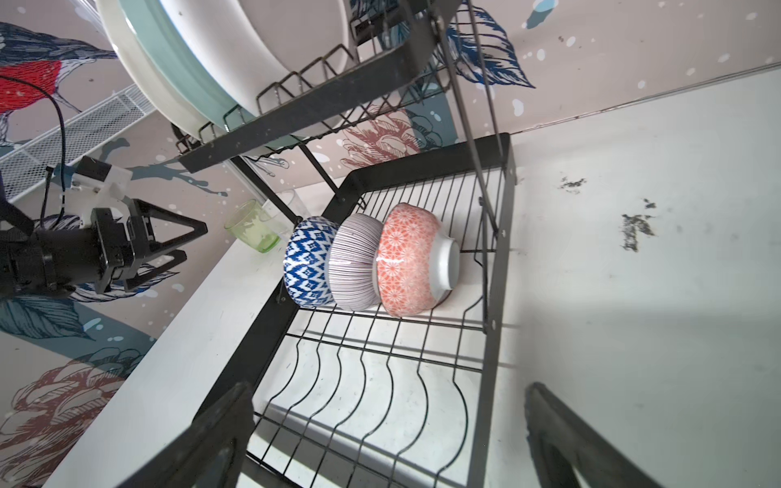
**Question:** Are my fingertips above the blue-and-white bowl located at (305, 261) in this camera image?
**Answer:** No.

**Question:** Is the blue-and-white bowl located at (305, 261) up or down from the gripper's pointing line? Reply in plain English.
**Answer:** To aim directly at the blue-and-white bowl located at (305, 261), the end effector must shift, in its own frame, down.

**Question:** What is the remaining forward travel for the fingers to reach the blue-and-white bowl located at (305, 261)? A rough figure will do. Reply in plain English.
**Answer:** The axial distance from the jaws to the blue-and-white bowl located at (305, 261) is 22 cm.

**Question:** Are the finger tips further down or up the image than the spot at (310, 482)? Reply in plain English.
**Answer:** In the image, the finger tips appear further up.

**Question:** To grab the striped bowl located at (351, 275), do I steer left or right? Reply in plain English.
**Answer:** With the gripper as reference, the striped bowl located at (351, 275) sits to the left.

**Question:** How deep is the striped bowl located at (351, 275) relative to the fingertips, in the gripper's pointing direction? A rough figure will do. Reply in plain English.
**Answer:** Moving straight along its axis, the tool tip reaches the level of the striped bowl located at (351, 275) after 18 cm.

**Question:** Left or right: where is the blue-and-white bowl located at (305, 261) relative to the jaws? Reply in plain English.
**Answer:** Compared with the jaws, the blue-and-white bowl located at (305, 261) is off to the left.

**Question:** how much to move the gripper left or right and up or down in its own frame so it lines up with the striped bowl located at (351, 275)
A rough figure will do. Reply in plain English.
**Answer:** To center the striped bowl located at (351, 275) on the tool axis, the gripper moves 4 cm left and 7 cm down.

